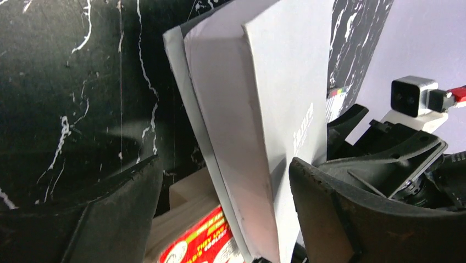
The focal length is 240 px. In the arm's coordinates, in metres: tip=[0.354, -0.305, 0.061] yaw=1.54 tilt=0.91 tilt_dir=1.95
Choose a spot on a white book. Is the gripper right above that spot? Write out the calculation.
White book: pixel (256, 46)
Spot straight below the gripper: (224, 162)
Gap right in the image ≈ -0.008 m (as if seen from straight overhead; perspective puts the point's pixel right of the landing spot)
Gap up in the image ≈ 0.075 m
Image right, in the arm's axes = (cos(yaw), sin(yaw)) = (cos(1.54), sin(1.54)) = (0.031, 1.000)
Image up, in the arm's axes = (-sin(yaw), cos(yaw)) = (-1.000, 0.031)
Move = gap right × image right + gap up × image up = -0.008 × (0.031, 1.000) + 0.075 × (-1.000, 0.031) = (-0.075, -0.006) m
Target = tip + move = (0.354, -0.305) + (-0.075, -0.006) = (0.279, -0.311) m
Length of the move = √((-0.075)² + (-0.006)²) = 0.075 m
Lined up (within 0.02 m)? 0.075 ≥ 0.02, so no
